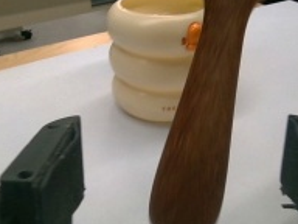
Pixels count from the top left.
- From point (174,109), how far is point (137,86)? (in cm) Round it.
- 4cm
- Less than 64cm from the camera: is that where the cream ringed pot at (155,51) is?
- yes
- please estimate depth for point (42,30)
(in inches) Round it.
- 83in
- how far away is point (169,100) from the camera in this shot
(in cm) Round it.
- 29cm
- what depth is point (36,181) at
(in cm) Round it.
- 7cm
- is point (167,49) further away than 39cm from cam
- no
